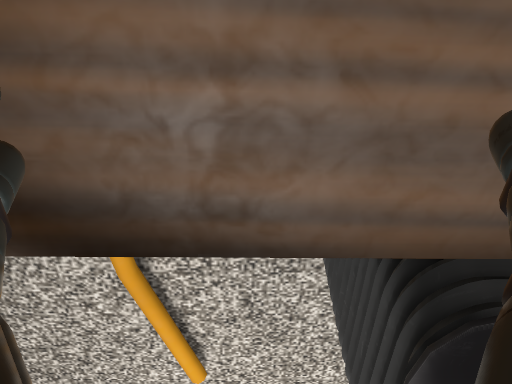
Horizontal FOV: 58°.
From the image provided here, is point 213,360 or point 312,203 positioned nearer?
point 312,203

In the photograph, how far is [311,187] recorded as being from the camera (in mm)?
315

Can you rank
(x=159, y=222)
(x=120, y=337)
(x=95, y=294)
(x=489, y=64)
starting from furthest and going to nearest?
(x=120, y=337), (x=95, y=294), (x=159, y=222), (x=489, y=64)

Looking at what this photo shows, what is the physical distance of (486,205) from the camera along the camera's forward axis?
1.074 ft

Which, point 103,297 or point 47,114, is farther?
point 103,297

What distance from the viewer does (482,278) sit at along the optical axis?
0.472 meters

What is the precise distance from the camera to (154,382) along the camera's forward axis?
1.969 m

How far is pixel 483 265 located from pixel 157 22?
41.5cm

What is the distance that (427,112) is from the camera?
0.927ft

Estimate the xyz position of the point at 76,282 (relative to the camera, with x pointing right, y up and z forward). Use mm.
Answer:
(-622, -313, 1593)

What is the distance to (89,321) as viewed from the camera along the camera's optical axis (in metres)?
1.719

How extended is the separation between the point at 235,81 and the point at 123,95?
0.067m

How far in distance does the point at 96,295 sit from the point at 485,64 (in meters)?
1.600

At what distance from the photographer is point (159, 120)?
0.283m

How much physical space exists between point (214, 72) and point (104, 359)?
1.861 meters

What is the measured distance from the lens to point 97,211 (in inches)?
12.76

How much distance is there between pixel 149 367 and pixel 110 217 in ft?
5.773

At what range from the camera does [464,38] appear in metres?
0.256

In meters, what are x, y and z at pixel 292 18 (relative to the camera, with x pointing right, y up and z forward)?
(0.020, 0.093, 0.248)

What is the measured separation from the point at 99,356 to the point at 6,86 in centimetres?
180.7

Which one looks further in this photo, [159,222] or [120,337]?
[120,337]

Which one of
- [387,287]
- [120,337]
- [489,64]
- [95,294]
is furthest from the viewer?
[120,337]

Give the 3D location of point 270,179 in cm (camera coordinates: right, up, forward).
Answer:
(1.0, 0.8, 31.0)
